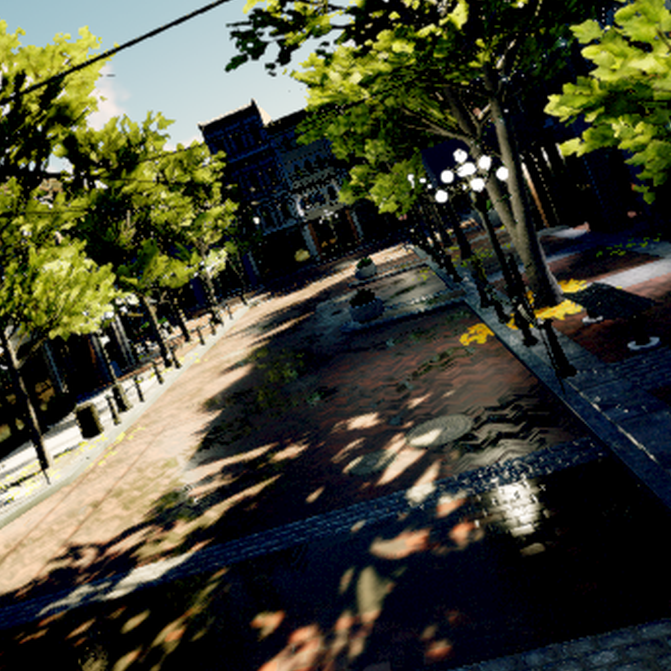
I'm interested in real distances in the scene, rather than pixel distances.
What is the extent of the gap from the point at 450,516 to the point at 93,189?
62.4 feet

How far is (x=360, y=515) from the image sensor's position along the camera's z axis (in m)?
8.38

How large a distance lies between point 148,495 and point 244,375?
7370 millimetres

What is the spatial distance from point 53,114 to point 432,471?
1257 cm

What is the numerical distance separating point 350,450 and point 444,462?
1.94m

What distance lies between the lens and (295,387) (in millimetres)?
15445

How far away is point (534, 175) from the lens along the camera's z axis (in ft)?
77.6

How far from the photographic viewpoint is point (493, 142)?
20.1 metres

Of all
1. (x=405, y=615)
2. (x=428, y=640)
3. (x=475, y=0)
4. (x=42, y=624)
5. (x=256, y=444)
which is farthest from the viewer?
(x=256, y=444)

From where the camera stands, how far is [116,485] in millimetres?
12975

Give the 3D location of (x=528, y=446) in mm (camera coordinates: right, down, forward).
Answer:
(2345, 1291, 8647)

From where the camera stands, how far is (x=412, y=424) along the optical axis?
10.7 m

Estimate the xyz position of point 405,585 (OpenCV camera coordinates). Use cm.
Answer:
(61, 233, 674)

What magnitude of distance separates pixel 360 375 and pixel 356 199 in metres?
34.3

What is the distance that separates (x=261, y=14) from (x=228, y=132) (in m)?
38.0

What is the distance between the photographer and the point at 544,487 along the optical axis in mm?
7593

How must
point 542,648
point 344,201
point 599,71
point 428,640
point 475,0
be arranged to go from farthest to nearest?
point 344,201 > point 475,0 > point 428,640 > point 542,648 > point 599,71

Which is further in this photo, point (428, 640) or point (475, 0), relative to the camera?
point (475, 0)

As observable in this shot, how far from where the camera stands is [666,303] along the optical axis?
11.7m

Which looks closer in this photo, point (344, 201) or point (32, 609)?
point (32, 609)

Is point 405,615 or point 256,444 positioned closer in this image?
point 405,615

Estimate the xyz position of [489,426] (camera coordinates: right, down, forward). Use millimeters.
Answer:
(2091, 1186, 9595)

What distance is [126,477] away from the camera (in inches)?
522
